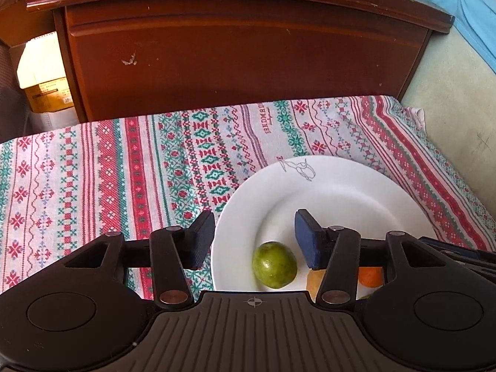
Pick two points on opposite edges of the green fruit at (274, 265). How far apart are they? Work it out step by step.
Physical size: about 3.1 cm
Opposite edges: (251, 265), (297, 265)
Size in the image = 297 - 251 = 46 px
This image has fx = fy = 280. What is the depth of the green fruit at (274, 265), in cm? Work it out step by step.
Depth = focal length * physical size / size in the image = 280 * 3.1 / 46 = 18.9 cm
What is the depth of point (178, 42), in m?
0.24
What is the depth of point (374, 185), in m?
0.25
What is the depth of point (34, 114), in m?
0.36
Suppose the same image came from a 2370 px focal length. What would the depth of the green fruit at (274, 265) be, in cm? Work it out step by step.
Depth = focal length * physical size / size in the image = 2370 * 3.1 / 46 = 159.7 cm
